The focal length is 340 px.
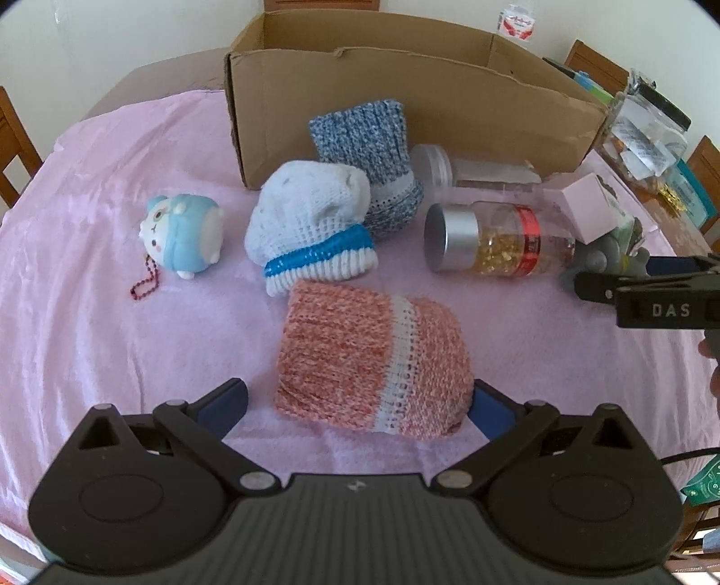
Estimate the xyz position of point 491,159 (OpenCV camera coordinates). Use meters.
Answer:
(0.091, -0.096, 0.198)

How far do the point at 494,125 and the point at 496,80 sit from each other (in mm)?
35

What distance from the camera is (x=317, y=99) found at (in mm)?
169

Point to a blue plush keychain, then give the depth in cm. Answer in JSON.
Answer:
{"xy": [182, 236], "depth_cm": 15.3}

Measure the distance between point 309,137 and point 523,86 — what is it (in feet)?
0.479

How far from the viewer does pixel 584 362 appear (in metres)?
0.170

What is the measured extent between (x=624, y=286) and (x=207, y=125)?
36.5 cm

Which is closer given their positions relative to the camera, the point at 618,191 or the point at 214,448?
the point at 214,448

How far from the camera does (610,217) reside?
0.520 feet

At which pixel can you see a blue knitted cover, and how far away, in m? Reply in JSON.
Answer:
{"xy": [367, 158], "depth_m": 0.163}

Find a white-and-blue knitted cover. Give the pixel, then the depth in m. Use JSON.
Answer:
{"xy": [311, 225], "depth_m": 0.145}

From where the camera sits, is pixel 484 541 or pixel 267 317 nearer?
pixel 484 541

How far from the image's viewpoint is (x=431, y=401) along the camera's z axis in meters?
0.128

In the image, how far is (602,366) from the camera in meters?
0.169

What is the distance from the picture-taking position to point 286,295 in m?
0.162

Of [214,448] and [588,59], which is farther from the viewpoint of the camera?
[588,59]

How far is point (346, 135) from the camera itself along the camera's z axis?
16.1 cm

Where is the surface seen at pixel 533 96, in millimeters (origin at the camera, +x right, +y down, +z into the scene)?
(119, -139, 172)

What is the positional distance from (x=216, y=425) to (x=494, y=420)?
10.0 cm

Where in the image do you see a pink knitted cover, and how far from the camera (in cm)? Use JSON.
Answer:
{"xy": [374, 360], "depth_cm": 12.8}

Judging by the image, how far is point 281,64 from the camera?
147 millimetres
